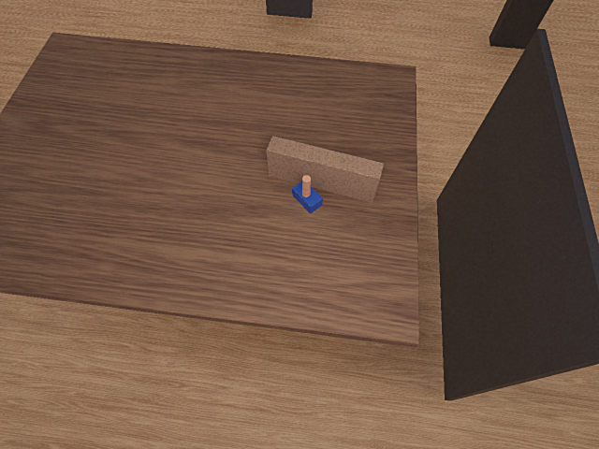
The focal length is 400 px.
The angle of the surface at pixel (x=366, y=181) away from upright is 0 degrees.
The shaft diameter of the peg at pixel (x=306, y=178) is 1.7 centimeters.
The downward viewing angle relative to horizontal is 62 degrees.
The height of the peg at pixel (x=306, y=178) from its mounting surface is 5.8 centimeters.
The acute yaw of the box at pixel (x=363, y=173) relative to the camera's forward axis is 74 degrees.
